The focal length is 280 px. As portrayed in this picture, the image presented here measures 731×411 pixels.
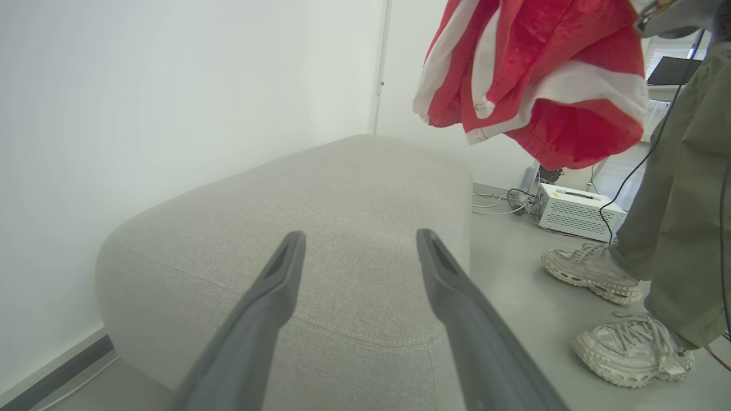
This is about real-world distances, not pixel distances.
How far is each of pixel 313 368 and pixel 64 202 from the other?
539mm

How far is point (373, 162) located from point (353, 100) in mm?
830

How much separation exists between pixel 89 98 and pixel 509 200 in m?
1.638

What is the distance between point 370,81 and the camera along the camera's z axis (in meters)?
1.573

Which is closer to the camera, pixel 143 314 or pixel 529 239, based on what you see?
pixel 143 314

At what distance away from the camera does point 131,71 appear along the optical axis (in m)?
0.497

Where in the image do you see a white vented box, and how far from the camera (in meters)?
(576, 210), 1.217 meters

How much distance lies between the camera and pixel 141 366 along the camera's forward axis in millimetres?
431

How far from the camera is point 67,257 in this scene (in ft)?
1.597

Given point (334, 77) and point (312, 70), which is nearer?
point (312, 70)

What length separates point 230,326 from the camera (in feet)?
0.222

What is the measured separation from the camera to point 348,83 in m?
1.323

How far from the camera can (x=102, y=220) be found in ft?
1.740

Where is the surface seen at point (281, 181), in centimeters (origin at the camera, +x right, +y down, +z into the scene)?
(-18.2, -7.4, 58.7)

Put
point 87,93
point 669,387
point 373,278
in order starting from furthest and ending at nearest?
point 669,387 > point 87,93 > point 373,278

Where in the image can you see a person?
(673, 217)

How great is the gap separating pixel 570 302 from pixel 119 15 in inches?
51.43

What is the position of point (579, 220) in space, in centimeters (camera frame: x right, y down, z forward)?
(93.4, 2.0, 122.3)

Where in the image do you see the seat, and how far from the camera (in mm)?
(320, 217), 451 mm

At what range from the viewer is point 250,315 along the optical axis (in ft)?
0.234
